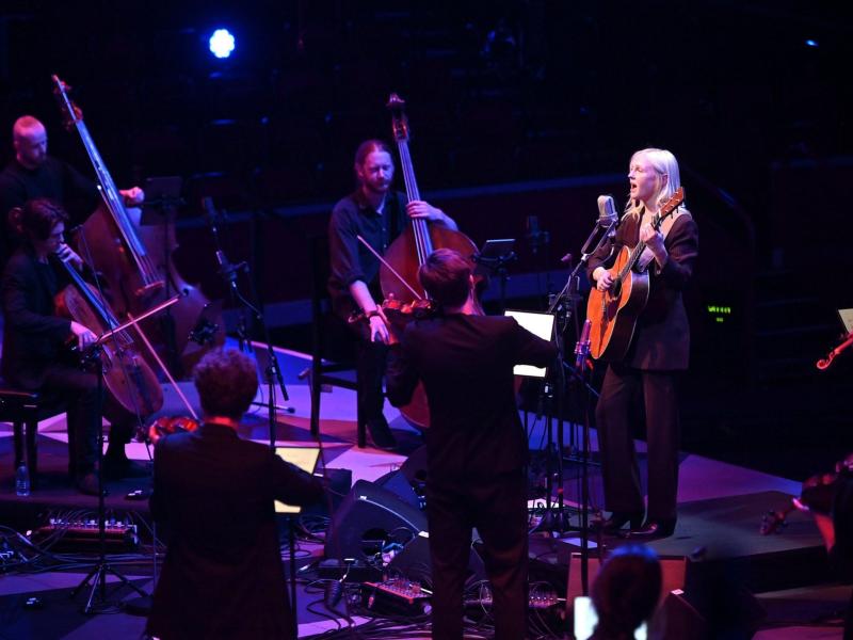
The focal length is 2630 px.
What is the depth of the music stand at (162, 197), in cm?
1468.7
